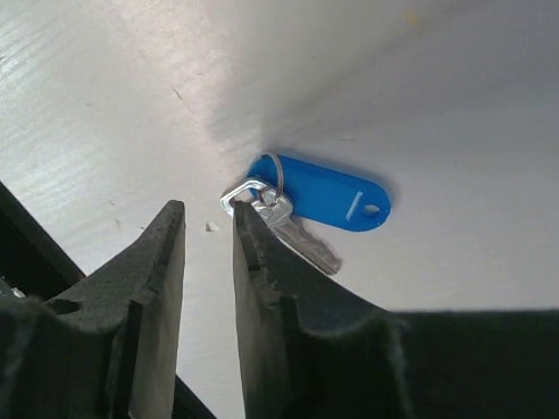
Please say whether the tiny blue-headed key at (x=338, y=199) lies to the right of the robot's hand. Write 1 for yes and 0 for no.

1

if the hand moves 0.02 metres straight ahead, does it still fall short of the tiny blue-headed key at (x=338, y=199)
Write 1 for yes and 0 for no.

0

